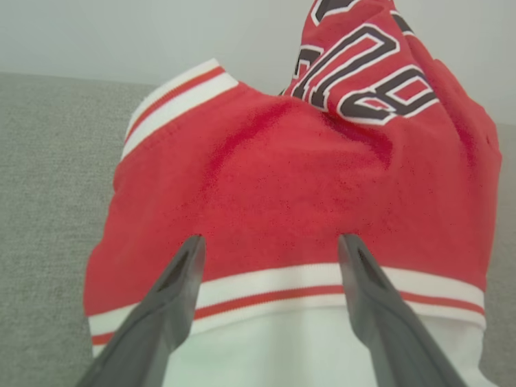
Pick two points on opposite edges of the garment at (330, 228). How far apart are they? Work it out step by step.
True size ≈ 18.5 cm
Edge pixels: (87, 269), (495, 202)
Apparent size = √((495 − 87)² + (269 − 202)²) = 413 px
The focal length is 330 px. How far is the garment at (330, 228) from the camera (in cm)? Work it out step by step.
Depth = focal length × true size ÷ apparent size = 330 × 18.5 ÷ 413 = 14.8 cm
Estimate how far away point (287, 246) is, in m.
0.13
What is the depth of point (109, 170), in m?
0.19
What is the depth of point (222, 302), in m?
0.12
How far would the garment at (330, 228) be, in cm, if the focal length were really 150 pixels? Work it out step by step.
Depth = focal length × true size ÷ apparent size = 150 × 18.5 ÷ 413 = 6.7 cm
